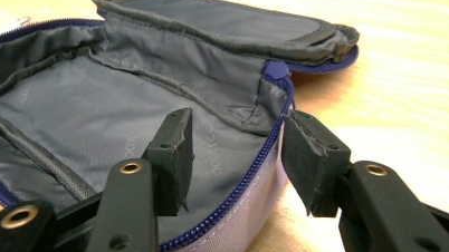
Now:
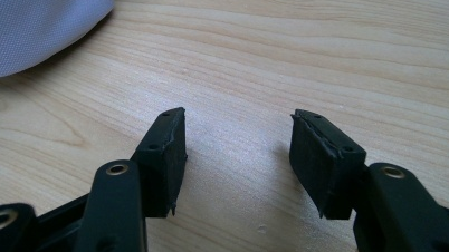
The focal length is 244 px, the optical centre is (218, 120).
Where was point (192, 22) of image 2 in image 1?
hidden
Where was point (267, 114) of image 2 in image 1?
out of view
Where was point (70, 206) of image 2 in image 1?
on the gripper
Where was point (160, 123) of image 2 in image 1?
on the gripper
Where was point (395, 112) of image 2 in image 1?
out of view
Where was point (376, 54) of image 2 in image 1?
out of view
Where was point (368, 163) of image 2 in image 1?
on the gripper
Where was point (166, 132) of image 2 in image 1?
on the gripper
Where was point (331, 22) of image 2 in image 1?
out of view
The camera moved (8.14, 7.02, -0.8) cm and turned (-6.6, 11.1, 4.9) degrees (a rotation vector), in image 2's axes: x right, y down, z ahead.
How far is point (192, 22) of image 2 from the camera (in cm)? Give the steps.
Match in image 1: hidden, so can't triangulate
Depth by eye ≈ 15.3 cm
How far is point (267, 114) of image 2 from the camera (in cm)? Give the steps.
Match in image 1: out of view, so can't triangulate
Depth by eye ≈ 12.1 cm
